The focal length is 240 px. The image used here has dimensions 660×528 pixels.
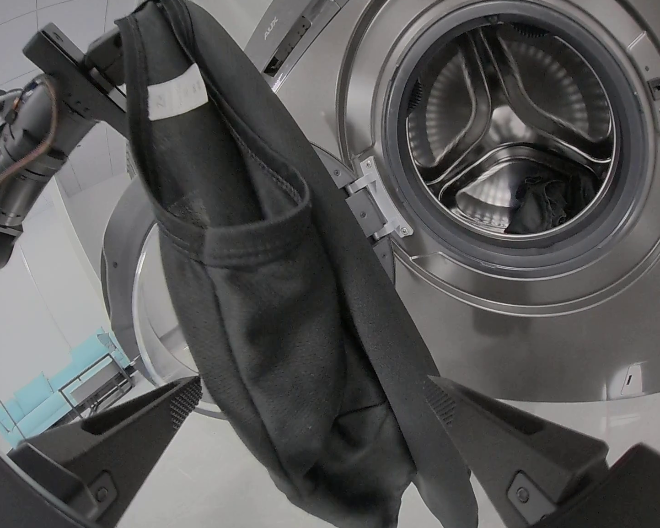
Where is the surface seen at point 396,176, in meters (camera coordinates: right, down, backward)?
(0.095, -0.121, -0.318)

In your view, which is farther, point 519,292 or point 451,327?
point 451,327

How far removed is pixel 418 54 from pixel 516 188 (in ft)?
1.305

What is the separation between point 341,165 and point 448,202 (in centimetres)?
39.2

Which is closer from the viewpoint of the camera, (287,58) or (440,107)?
(287,58)

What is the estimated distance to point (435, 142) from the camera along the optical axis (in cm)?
51.6

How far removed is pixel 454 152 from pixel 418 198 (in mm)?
294

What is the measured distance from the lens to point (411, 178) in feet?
1.080

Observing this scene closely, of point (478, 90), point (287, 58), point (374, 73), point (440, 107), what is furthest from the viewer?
point (440, 107)

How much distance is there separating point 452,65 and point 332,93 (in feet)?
1.100

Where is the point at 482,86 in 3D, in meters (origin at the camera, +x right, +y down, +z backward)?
(0.322, -0.358, -0.370)

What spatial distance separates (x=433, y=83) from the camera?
44.4 cm

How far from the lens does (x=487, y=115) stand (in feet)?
1.301

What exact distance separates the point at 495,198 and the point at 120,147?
4.481 m

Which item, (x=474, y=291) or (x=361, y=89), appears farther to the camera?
(x=474, y=291)

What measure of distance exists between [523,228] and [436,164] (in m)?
0.272

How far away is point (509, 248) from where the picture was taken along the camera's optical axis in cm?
30.6

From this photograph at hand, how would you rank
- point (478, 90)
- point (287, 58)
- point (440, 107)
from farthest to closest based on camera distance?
point (440, 107)
point (478, 90)
point (287, 58)

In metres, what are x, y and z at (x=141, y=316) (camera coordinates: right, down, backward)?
(-0.227, 0.065, -0.232)

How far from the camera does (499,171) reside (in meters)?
0.452

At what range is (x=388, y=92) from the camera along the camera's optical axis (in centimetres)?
25.8

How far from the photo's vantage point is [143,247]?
0.881ft

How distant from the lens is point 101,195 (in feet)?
8.871
